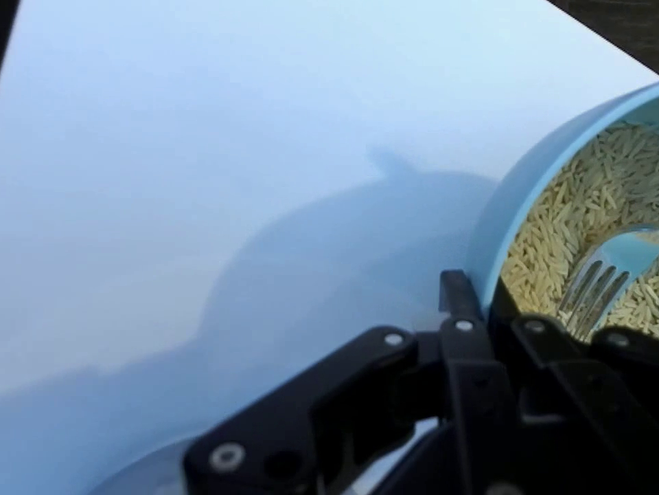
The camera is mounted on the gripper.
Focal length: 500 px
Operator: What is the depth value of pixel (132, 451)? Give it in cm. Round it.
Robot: 25
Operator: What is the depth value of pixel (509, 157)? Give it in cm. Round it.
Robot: 23
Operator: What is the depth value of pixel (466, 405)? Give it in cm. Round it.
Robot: 9
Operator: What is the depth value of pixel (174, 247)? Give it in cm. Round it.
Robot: 23
